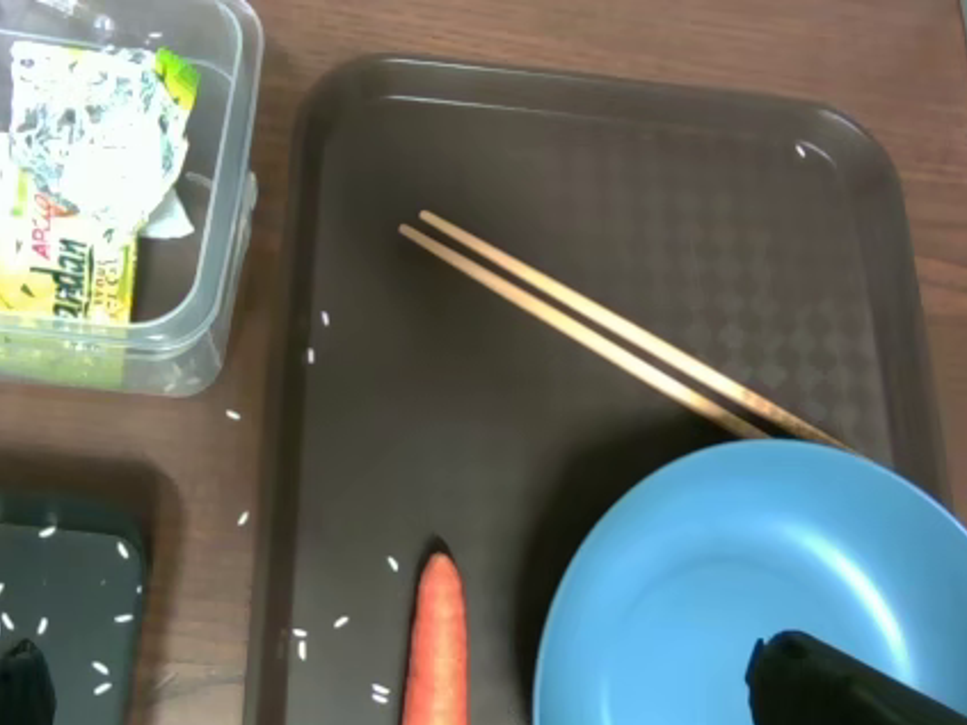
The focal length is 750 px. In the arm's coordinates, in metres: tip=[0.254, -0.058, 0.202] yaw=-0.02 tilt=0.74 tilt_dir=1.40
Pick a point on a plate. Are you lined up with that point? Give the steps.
Plate: at (771, 538)
Where the gripper would land, going straight down: (328, 638)
Error right in the image ≈ 0.185 m
Error up in the image ≈ 0.042 m
Image right, in the arm's axes = (cos(yaw), sin(yaw)) = (cos(-0.02), sin(-0.02)) = (1.000, -0.020)
Image up, in the arm's axes = (-sin(yaw), cos(yaw)) = (0.020, 1.000)
Move = error right * image right + error up * image up = 0.185 * (1.000, -0.020) + 0.042 * (0.020, 1.000) = (0.186, 0.038) m
New position = tip + move = (0.254, -0.058) + (0.186, 0.038) = (0.440, -0.020) m
Length of the move = sqrt(0.186^2 + 0.038^2) = 0.190 m
Lined up (within 0.02 m)? 0.190 >= 0.02, so no
